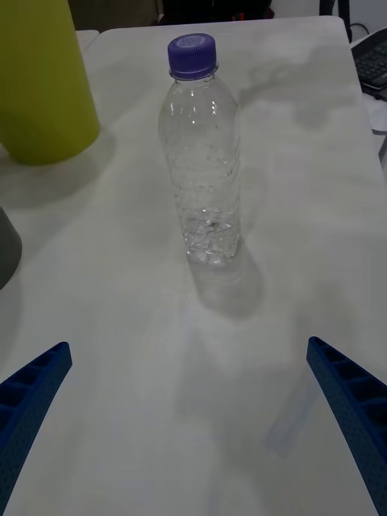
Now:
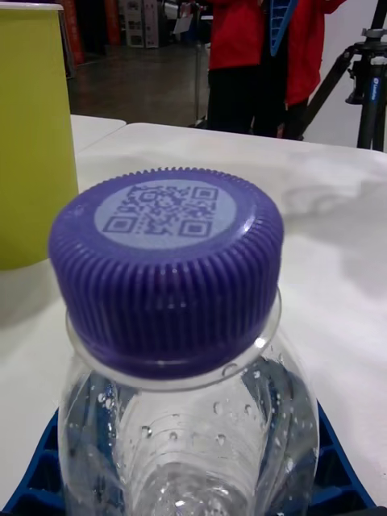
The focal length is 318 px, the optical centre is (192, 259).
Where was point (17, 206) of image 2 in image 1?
[59, 110]
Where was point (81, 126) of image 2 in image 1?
hidden
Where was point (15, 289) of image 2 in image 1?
[72, 170]
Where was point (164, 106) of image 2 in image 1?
[118, 2]
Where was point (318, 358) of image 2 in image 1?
[272, 169]
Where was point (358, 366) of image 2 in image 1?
[296, 168]
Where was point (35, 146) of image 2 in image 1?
[63, 61]
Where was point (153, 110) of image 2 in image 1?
[108, 11]
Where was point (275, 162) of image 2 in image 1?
[238, 45]
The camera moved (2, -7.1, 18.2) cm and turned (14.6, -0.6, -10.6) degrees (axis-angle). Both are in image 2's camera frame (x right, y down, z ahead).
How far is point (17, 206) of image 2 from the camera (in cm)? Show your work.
In image 1: (59, 110)
Lens distortion: small
With the camera's turn undone = (59, 110) rotated by (-14.6, 0.6, 10.6) degrees = (94, 181)
Disparity in x = 94 - 17 = 77 px
Pixels from centre = 94 - 192 = -98 px
Depth = (focal length * move right - pixels from centre * move ahead) / disparity = (318 * 2 - (-98) * 18.2) / 77 = (636 - (-1783.6)) / 77 = 2419.6 / 77 = 31.4 cm
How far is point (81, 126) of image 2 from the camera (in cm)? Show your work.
In image 1: hidden, so can't triangulate
Estimated depth ≈ 77.4 cm
